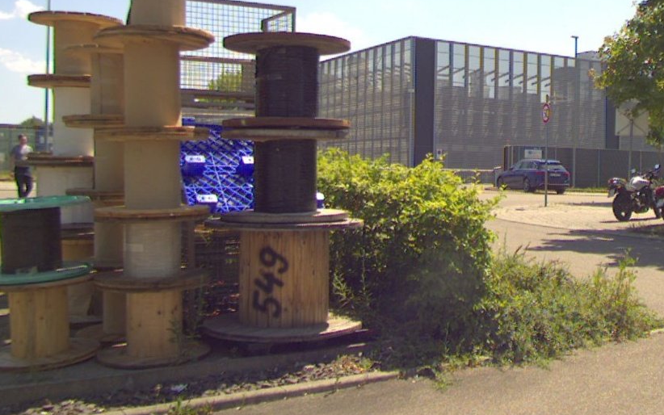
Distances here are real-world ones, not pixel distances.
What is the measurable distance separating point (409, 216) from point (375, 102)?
1918 inches

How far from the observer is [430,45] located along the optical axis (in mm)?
50524

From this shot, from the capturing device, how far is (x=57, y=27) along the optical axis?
7376 mm

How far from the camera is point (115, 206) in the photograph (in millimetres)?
5979

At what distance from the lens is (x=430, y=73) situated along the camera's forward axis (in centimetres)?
5064

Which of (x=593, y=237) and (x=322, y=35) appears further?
(x=593, y=237)

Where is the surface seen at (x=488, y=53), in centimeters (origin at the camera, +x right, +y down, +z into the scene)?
(1049, -988, 5234)

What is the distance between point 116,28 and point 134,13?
1.03 ft

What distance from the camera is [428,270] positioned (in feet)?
20.2

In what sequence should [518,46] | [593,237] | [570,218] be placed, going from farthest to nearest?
[518,46], [570,218], [593,237]

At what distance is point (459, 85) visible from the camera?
169ft

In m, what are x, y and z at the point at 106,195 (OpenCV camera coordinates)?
(-1.69, -0.09, 6.40)

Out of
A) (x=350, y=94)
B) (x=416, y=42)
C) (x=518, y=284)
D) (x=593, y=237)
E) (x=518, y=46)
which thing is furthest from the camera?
(x=350, y=94)

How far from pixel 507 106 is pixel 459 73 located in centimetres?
441

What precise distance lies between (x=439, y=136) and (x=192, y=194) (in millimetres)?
45011

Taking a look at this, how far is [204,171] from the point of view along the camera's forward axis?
722cm

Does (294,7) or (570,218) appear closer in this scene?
(294,7)

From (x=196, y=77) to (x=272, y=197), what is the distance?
2.62m

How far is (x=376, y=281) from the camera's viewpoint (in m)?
7.13

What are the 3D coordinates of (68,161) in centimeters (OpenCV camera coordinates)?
(-220, -39, 712)

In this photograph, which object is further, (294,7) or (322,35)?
(294,7)

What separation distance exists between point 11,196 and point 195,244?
1.86m

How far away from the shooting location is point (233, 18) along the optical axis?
299 inches
